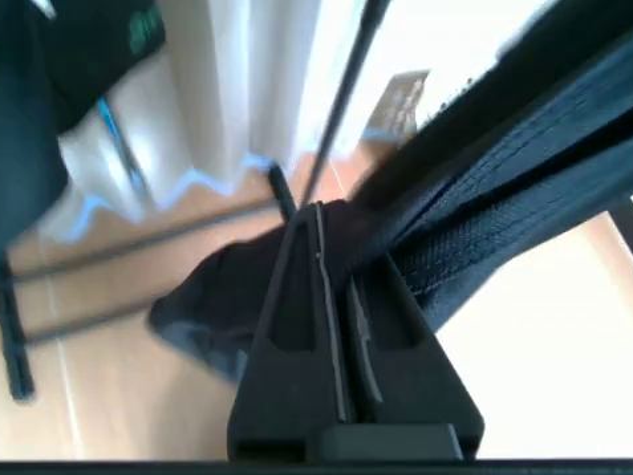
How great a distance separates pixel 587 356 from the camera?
124.9cm

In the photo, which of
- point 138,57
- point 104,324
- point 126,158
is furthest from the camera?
point 104,324

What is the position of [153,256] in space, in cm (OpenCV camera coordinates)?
(-43.4, 5.0, 113.9)

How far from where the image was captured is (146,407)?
1012 mm

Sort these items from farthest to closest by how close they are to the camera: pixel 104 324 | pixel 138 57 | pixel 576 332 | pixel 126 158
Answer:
pixel 576 332
pixel 104 324
pixel 126 158
pixel 138 57

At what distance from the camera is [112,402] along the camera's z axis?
100.2 cm

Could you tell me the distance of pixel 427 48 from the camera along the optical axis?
103.2cm

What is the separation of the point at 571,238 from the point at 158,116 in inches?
49.43

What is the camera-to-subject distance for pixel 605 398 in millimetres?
1214

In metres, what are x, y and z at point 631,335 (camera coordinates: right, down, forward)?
(0.909, 0.283, 1.297)

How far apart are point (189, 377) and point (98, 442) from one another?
0.241m

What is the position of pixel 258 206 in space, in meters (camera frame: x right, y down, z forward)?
(-0.167, -0.090, 1.235)

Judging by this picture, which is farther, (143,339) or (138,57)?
(143,339)

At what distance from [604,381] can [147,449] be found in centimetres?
121.0

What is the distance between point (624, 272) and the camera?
4.499ft

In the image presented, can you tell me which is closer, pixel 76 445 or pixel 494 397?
pixel 76 445

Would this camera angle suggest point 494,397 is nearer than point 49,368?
No

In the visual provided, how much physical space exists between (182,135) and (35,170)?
1.880 ft

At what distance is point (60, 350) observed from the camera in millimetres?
1019

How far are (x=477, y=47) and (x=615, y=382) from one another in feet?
3.229

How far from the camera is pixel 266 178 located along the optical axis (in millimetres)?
1272

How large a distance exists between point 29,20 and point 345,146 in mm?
960

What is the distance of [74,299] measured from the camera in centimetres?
106.5
